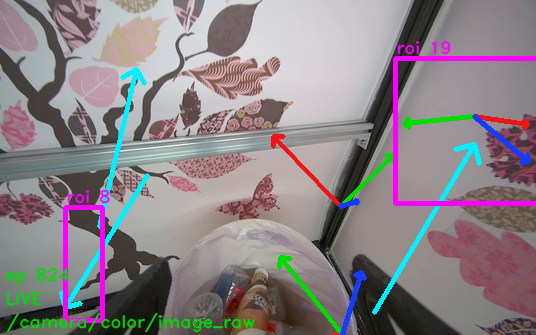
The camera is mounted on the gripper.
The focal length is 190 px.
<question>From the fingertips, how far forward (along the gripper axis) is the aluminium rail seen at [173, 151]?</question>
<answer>about 241 mm</answer>
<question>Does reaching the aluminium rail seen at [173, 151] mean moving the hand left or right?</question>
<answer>left</answer>
